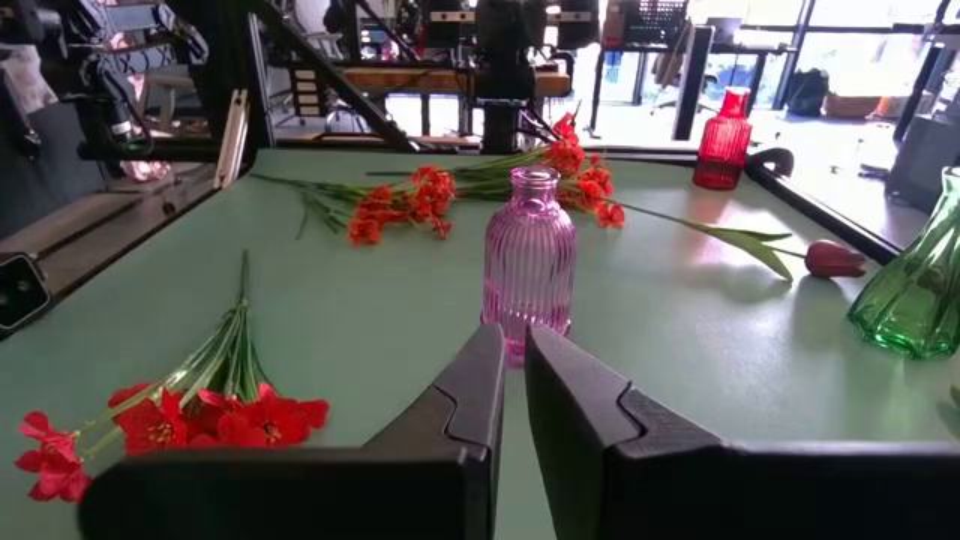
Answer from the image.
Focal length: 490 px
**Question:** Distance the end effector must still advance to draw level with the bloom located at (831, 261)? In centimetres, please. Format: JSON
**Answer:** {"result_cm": 30.7}

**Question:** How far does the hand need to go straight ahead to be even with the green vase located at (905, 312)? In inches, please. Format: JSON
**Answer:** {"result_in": 8.3}

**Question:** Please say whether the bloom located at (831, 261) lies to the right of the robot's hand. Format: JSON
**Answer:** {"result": true}

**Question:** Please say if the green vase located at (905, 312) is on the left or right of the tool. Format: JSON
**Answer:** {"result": "right"}

